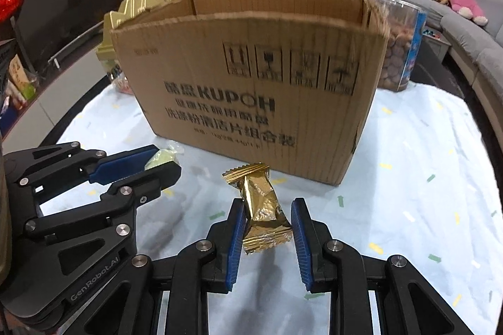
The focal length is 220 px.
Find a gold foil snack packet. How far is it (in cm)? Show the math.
Location: (263, 206)
Edges: (242, 165), (270, 247)
Size in the image = sqrt((270 - 242)**2 + (247 - 165)**2) = 87 px
Physical size ~ 5.1 cm
Distance from the camera = focal length * physical size / size in the image = 220 * 5.1 / 87 = 12.9 cm
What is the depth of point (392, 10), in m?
0.218
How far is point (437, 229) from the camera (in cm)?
15.5
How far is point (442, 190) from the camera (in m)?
0.182
